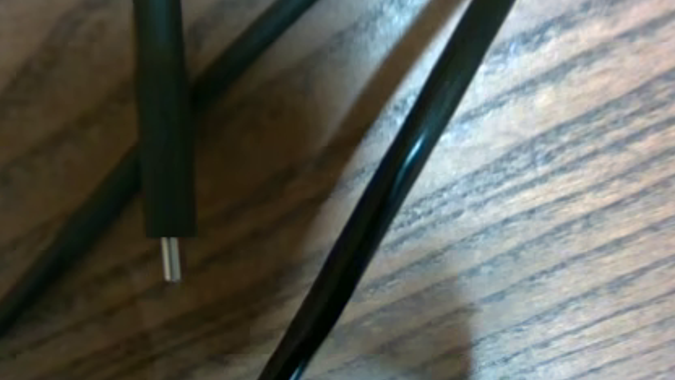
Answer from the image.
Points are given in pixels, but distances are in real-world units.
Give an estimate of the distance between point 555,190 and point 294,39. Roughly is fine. Around 52 mm, point to point.
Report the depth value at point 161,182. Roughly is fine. Point 161,182 sits about 79 mm away.
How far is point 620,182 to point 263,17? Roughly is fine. That's roughly 68 mm.
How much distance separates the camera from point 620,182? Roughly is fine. Somewhere near 96 mm.
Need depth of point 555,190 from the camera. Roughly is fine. Point 555,190 sits about 95 mm away.
